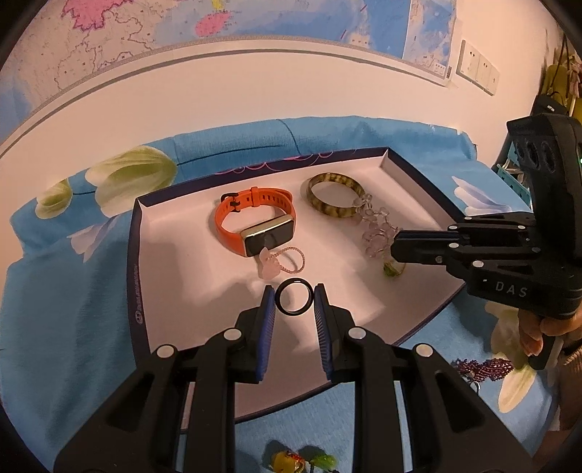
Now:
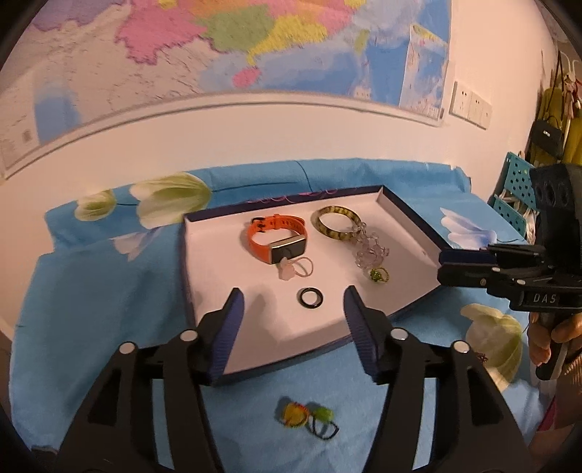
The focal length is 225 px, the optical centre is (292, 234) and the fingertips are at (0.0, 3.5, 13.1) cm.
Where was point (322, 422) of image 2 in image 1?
[322, 468]
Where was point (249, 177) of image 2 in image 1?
[221, 143]
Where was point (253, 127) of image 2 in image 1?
[224, 82]
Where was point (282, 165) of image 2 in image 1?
[263, 126]
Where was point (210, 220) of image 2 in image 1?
[170, 202]
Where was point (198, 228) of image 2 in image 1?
[155, 214]
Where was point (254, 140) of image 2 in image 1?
[226, 98]
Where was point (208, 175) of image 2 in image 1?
[171, 145]
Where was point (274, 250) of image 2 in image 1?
[249, 240]
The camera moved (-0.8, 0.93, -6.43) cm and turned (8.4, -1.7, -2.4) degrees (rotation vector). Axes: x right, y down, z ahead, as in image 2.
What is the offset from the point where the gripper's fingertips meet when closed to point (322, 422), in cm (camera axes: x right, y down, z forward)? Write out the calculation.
Same point in image 1: (322, 468)
Lens distortion: too large to triangulate
Depth by eye ≈ 11.7 cm
Right of the camera ≈ 2.1 cm
Down from the camera ≈ 13.4 cm
From the fingertips = (right, down, depth) − fingertips = (2.1, 13.4, 11.7) − (0.0, 3.5, 13.1) = (2.1, 9.9, -1.4) cm
Would the fingertips close on that exact spot? no
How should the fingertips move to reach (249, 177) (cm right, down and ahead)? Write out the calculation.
Same point in image 1: (221, 143)
Lens distortion: too large to triangulate
Depth by eye ≈ 31.5 cm
Right of the camera ≈ -6.3 cm
Down from the camera ≈ -8.3 cm
From the fingertips = (right, down, depth) − fingertips = (-6.3, -8.3, 31.5) − (0.0, 3.5, 13.1) = (-6.3, -11.8, 18.4) cm
Would the fingertips close on that exact spot? no
